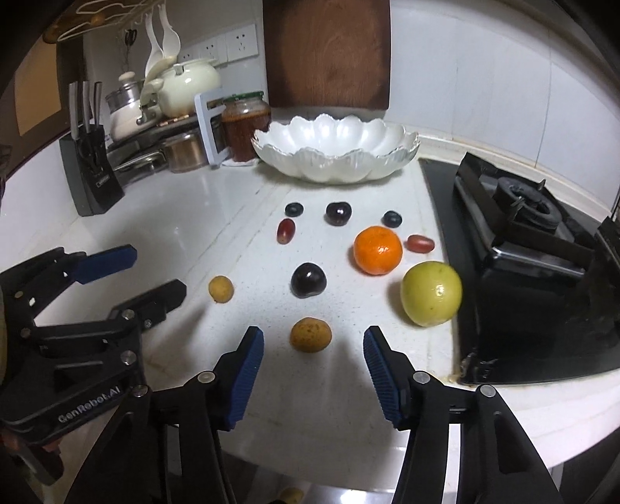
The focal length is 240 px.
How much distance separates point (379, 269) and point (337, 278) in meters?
0.038

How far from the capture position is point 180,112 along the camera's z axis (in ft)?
1.257

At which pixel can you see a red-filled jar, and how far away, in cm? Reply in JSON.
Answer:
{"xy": [247, 127], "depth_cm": 38.6}

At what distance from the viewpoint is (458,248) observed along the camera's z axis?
226mm

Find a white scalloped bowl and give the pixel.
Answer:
(399,146)

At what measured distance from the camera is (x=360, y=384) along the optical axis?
145mm

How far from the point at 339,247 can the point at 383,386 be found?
0.175 metres

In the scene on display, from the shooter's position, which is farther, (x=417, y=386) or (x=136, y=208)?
(x=136, y=208)

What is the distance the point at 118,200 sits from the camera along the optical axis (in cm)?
42.1

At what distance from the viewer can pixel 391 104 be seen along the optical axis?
411 millimetres

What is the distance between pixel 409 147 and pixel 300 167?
202 millimetres

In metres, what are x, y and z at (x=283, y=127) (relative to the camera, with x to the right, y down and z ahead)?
(-0.059, -0.282, 0.425)

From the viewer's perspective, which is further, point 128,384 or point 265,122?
point 265,122

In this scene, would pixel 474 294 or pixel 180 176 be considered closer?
pixel 474 294

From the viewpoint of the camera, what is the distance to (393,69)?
1.154ft

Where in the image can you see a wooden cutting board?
[327, 50]

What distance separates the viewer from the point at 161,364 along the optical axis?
155 millimetres

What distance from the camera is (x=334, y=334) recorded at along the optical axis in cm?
17.4

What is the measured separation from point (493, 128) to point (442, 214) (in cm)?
35.2

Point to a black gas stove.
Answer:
(523, 247)

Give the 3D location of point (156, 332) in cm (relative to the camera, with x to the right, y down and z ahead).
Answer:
(-14.2, 6.0, 17.8)

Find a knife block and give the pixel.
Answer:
[90, 175]
